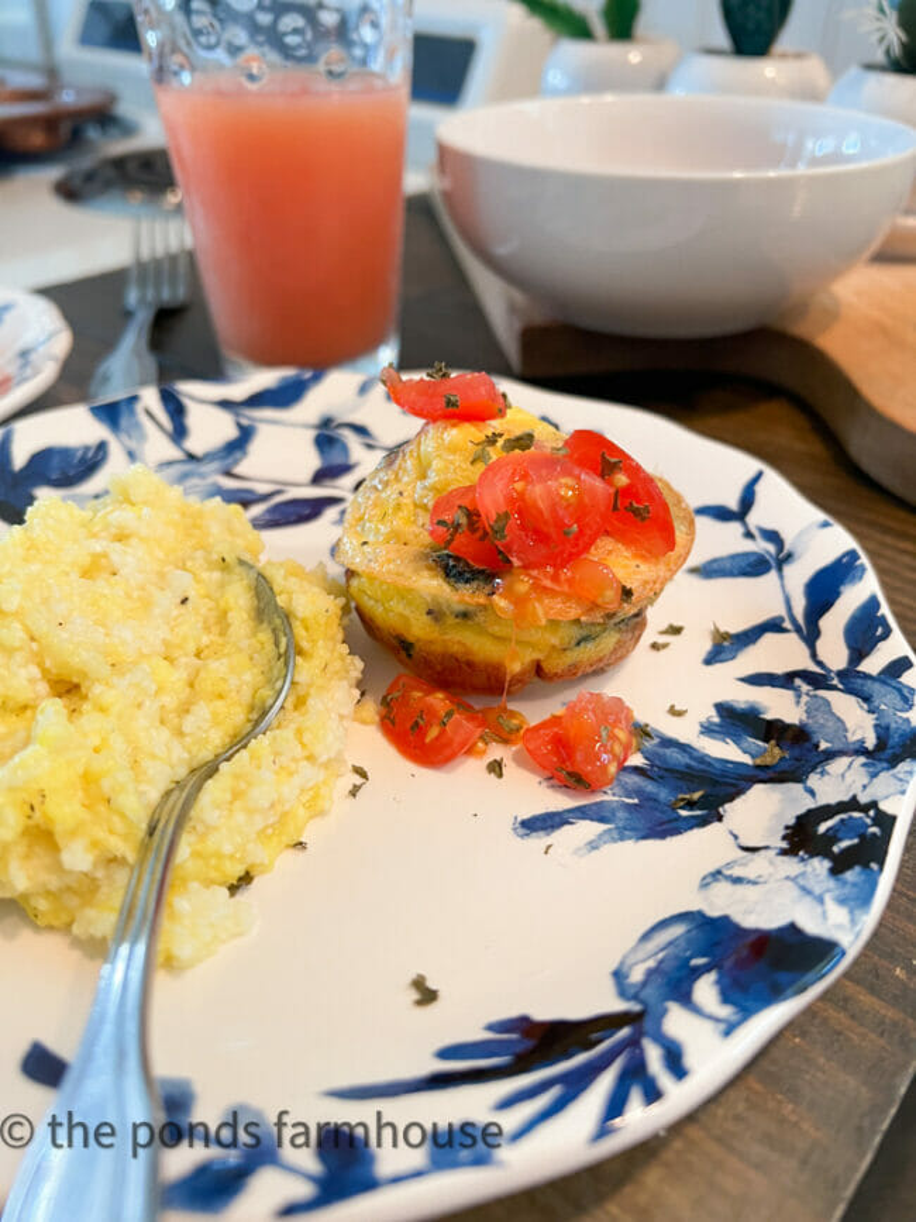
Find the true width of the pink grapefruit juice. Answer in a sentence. The width of the pink grapefruit juice is 7.1 centimetres.
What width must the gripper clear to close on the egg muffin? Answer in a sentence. To fit around the egg muffin, the fingers should spread 7.1 centimetres.
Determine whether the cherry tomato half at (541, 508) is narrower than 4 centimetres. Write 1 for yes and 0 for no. 1
